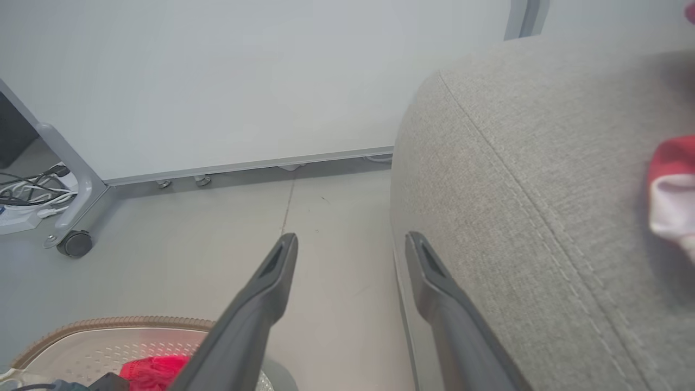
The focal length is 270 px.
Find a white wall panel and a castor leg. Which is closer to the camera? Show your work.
White wall panel: at (244, 81), depth ≈ 51.1 cm
Castor leg: at (73, 242), depth ≈ 57.4 cm
Depths: 51.1 < 57.4
Closer to the camera: white wall panel
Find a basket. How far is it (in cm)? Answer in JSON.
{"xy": [108, 332], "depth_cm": 31.0}
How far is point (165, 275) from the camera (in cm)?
53.3
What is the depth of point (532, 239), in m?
0.116
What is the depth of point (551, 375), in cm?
9.3
